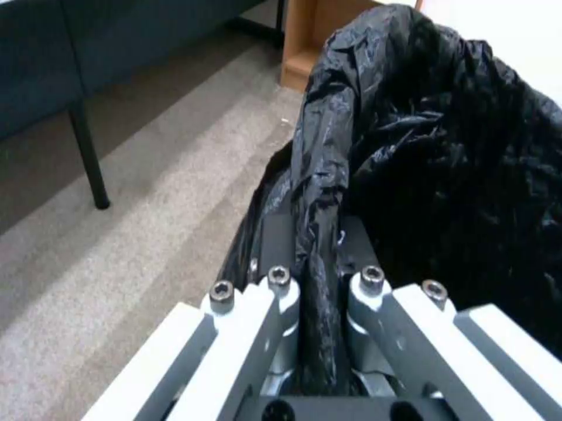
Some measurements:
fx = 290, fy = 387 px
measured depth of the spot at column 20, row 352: 16 in
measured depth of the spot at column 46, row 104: 17 in
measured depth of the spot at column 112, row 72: 21 in
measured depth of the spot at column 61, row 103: 18 in
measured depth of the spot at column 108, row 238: 21 in
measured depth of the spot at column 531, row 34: 38 in
